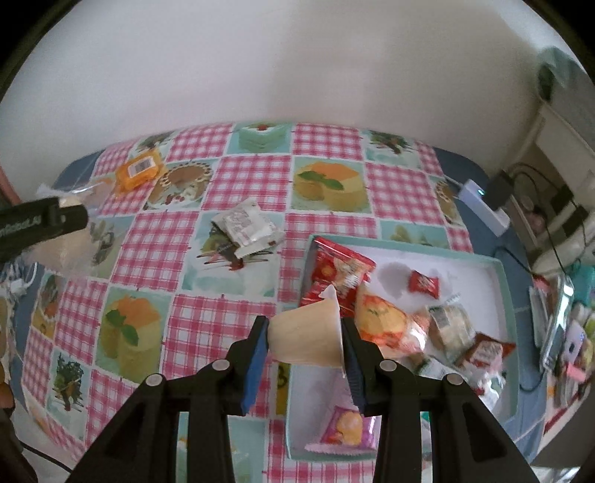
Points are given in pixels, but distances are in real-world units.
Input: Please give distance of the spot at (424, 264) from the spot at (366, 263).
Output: 9.4 centimeters
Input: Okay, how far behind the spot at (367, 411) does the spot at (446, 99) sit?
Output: 25.5 centimeters
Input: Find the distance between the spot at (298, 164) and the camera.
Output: 34.7 centimeters
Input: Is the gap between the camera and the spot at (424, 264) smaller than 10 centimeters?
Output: no
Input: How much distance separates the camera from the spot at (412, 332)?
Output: 18.0 centimeters
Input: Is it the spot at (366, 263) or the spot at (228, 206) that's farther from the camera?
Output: the spot at (228, 206)
